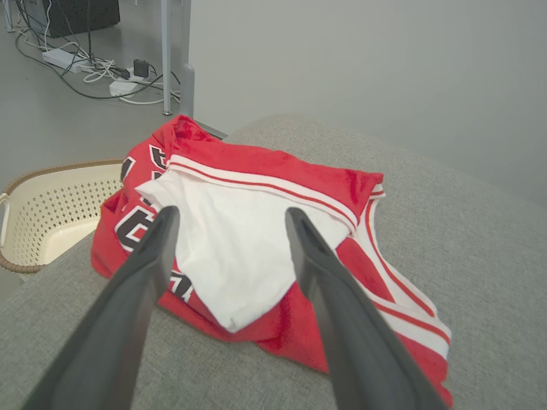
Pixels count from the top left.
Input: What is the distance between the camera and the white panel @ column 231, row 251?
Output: 175 millimetres
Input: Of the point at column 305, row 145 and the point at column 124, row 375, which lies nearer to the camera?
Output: the point at column 124, row 375
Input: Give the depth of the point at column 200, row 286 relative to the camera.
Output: 153 millimetres
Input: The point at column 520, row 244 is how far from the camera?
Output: 281 millimetres
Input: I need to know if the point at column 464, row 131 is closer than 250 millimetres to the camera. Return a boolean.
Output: false
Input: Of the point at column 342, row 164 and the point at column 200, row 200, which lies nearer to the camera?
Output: the point at column 200, row 200
